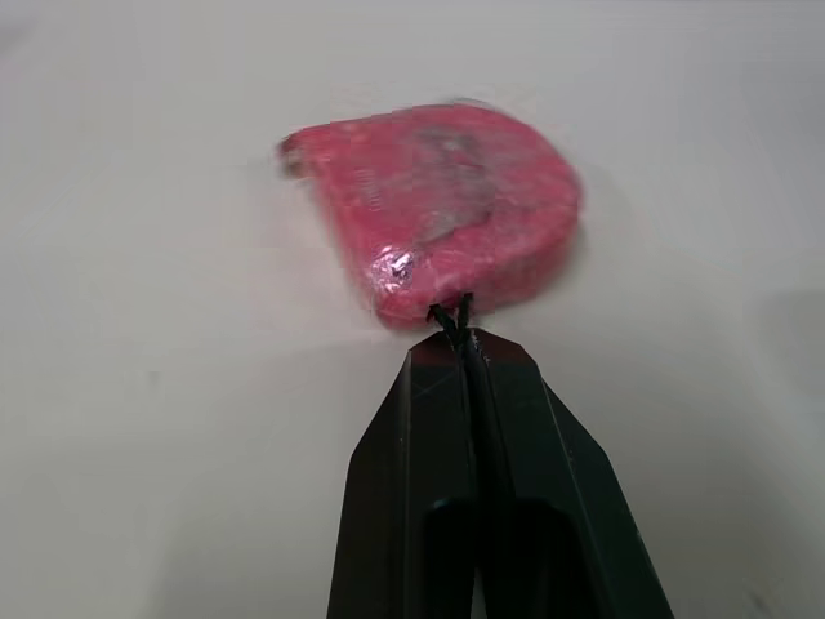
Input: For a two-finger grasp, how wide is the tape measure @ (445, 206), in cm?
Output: Approx. 5.6 centimetres.
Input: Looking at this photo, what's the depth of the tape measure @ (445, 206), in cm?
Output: Approx. 10.4 centimetres.
